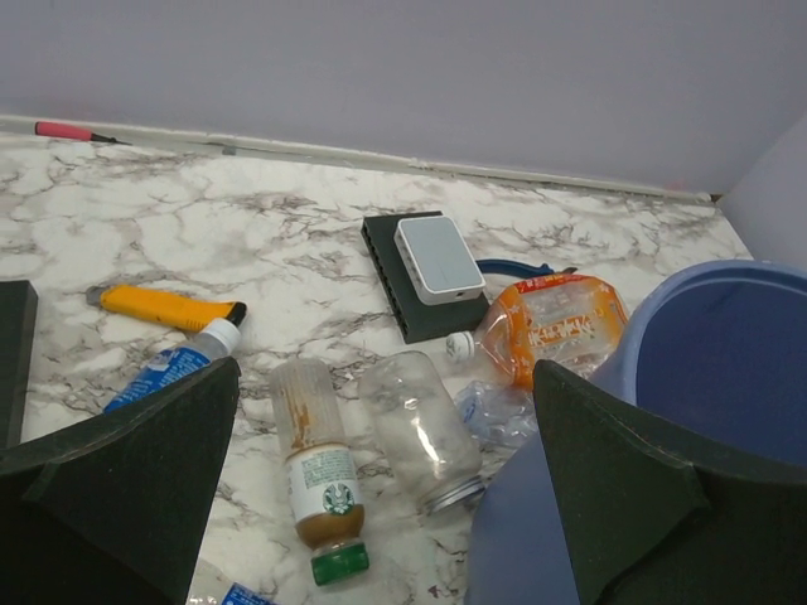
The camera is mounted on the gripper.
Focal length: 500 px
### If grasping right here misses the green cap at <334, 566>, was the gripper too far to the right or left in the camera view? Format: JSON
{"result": "right"}

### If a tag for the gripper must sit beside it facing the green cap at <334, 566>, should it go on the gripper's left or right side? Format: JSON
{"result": "left"}

